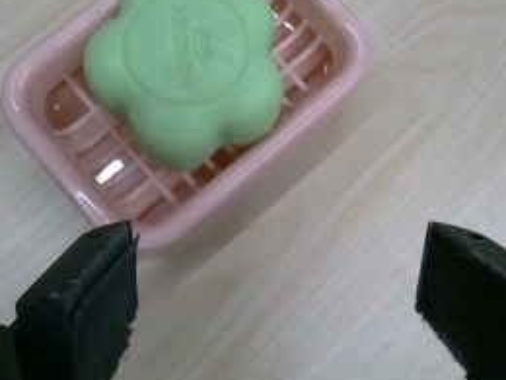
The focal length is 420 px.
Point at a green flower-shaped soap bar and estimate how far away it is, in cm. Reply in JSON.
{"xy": [181, 73], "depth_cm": 12.9}
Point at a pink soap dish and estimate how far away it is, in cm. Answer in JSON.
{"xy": [119, 188], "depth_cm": 16.1}
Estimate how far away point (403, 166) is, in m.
0.185
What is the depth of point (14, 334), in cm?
6.7
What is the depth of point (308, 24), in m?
0.166
